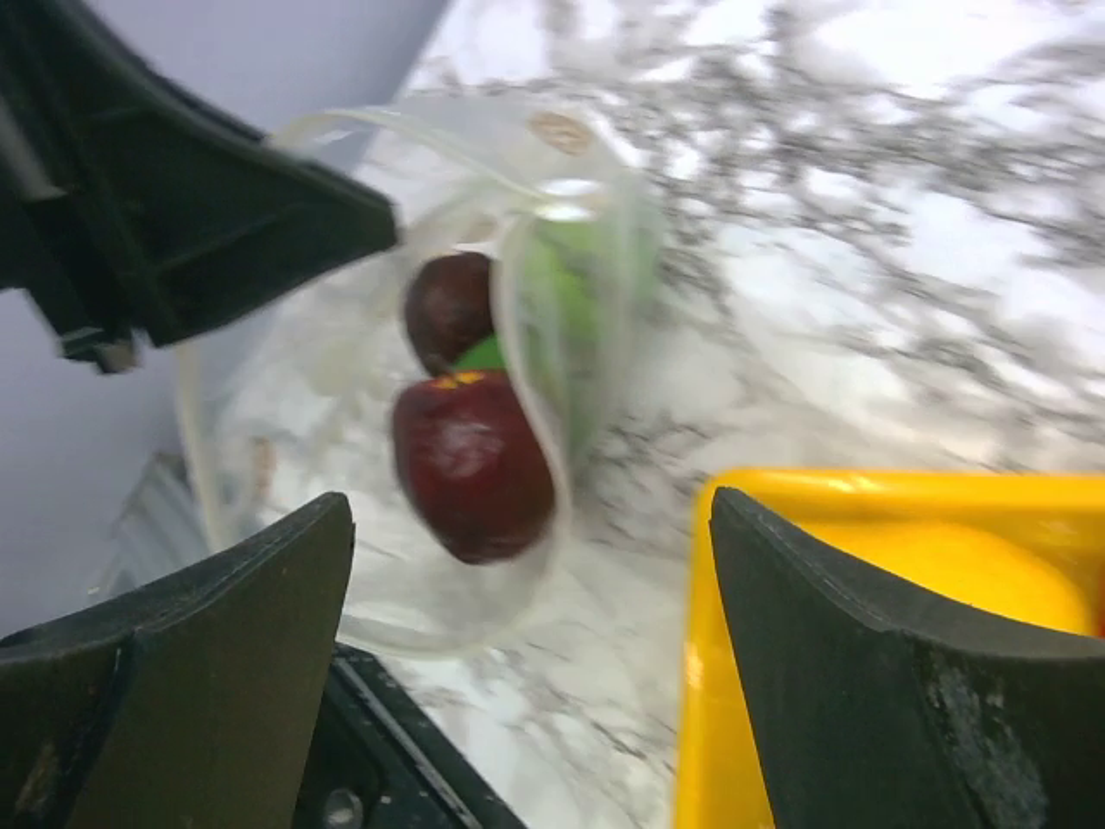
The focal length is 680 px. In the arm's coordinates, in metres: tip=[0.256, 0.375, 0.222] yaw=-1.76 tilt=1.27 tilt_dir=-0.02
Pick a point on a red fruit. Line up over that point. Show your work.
Red fruit: at (473, 475)
Spot straight below the gripper: (763, 589)
Error right in the image ≈ -0.079 m
Error up in the image ≈ 0.039 m
Image right, in the arm's axes = (cos(yaw), sin(yaw)) = (cos(-1.76), sin(-1.76)) = (-0.188, -0.982)
Image up, in the arm's axes = (-sin(yaw), cos(yaw)) = (0.982, -0.188)
Move = error right × image right + error up × image up = -0.079 × (-0.188, -0.982) + 0.039 × (0.982, -0.188) = (0.053, 0.070) m
Target = tip + move = (0.256, 0.375) + (0.053, 0.070) = (0.309, 0.445) m
Distance to move = √(0.053² + 0.070²) = 0.088 m
Lined up to begin with (within 0.02 m)? 0.088 ≥ 0.02, so no
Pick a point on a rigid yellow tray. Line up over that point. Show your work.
Rigid yellow tray: at (1048, 517)
Spot straight below the gripper: (763, 589)
Error right in the image ≈ 0.111 m
Error up in the image ≈ 0.011 m
Image right, in the arm's axes = (cos(yaw), sin(yaw)) = (cos(-1.76), sin(-1.76)) = (-0.188, -0.982)
Image up, in the arm's axes = (-sin(yaw), cos(yaw)) = (0.982, -0.188)
Move = error right × image right + error up × image up = 0.111 × (-0.188, -0.982) + 0.011 × (0.982, -0.188) = (-0.010, -0.111) m
Target = tip + move = (0.256, 0.375) + (-0.010, -0.111) = (0.246, 0.264) m
Distance to move = √((-0.010)² + (-0.111)²) = 0.111 m
Lined up to begin with (within 0.02 m)? 0.111 ≥ 0.02, so no
